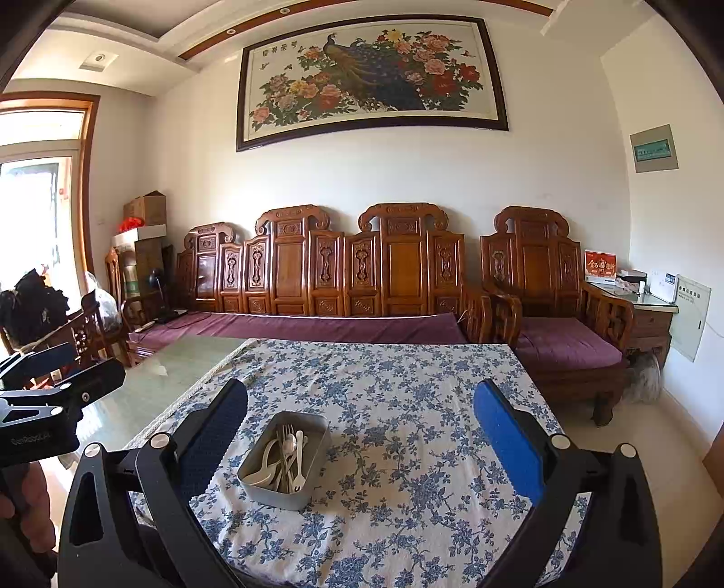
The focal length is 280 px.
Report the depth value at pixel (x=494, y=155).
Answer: It's about 1.36 meters away.
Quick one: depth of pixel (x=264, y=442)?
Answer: Its depth is about 0.47 meters.
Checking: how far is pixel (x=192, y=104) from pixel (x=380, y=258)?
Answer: Approximately 2.10 meters.
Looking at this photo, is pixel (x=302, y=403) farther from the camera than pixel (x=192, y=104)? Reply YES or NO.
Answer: NO
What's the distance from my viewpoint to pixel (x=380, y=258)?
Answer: The camera is 1.58 meters from pixel (x=380, y=258).
